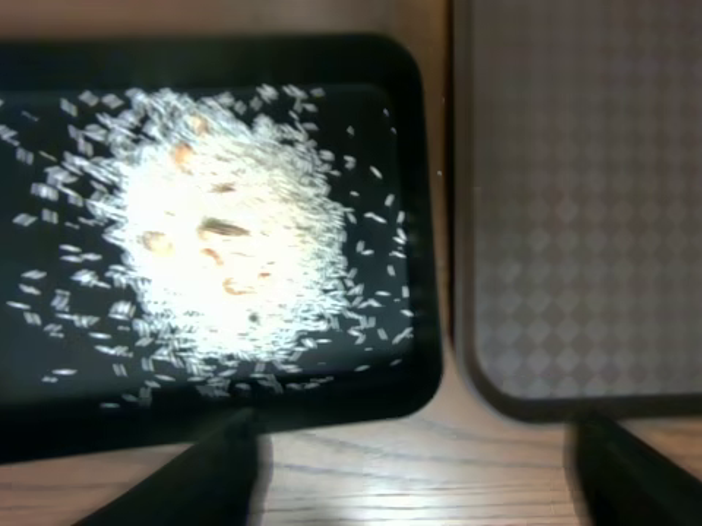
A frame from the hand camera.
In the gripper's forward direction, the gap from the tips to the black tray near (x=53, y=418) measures 11.0 cm.
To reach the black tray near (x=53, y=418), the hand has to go left.
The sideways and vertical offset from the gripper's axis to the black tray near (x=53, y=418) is 18.4 cm to the left and 10.5 cm down.
